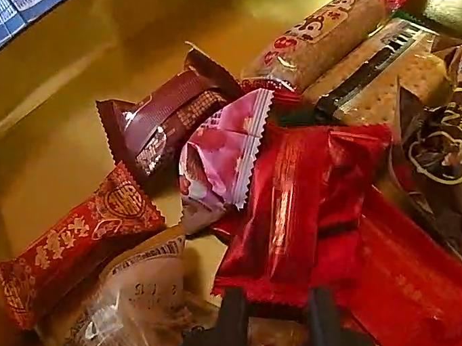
**Question:** How much length does the small pink-red snack packet at (219,150) have? In millimeters, please. Roughly is fine.
**Answer:** 54 millimeters

**Question:** please estimate depth for the small pink-red snack packet at (219,150)
In millimeters, please. Roughly is fine.
**Answer:** 155 millimeters

